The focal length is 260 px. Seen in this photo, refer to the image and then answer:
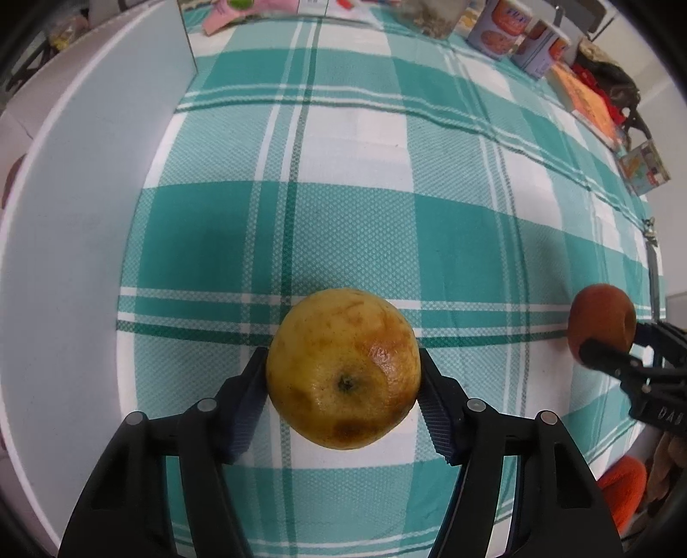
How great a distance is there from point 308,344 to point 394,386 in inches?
1.25

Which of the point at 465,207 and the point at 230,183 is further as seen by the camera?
the point at 465,207

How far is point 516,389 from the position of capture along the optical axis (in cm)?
15.1

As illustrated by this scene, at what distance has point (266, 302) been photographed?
0.460 ft

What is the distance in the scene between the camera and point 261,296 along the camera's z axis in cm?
14.0

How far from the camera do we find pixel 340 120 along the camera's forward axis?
16.9cm

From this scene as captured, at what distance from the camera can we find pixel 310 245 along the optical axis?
0.15 m

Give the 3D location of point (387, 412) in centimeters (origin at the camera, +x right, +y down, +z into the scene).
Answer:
(1.6, 4.3, 8.1)

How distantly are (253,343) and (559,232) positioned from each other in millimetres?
271

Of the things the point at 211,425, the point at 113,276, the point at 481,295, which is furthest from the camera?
the point at 481,295

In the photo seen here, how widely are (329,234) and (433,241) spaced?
0.07 m

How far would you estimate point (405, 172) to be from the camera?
0.17 metres

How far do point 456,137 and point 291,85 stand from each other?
143 mm

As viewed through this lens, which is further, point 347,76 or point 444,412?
point 347,76

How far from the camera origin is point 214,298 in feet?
0.45

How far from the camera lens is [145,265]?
0.13 meters

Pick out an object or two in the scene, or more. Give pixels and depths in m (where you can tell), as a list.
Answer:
- jar [434,15]
- apple [601,320]
- green-and-white checked tablecloth [352,142]: 0.166 m

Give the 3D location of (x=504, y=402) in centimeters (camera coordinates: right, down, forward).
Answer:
(11.5, 8.3, 14.8)
